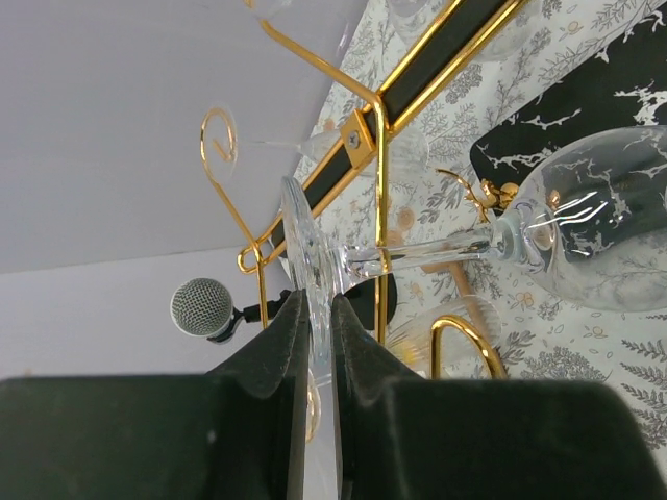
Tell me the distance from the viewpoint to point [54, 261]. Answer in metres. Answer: 0.619 metres, roughly.
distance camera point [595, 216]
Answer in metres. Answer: Around 0.151 metres.
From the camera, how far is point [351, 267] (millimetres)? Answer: 156 millimetres.
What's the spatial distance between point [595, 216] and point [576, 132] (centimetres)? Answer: That's roughly 22.2 centimetres.
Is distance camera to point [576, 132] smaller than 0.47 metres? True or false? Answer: True
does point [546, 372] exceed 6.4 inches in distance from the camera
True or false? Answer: True
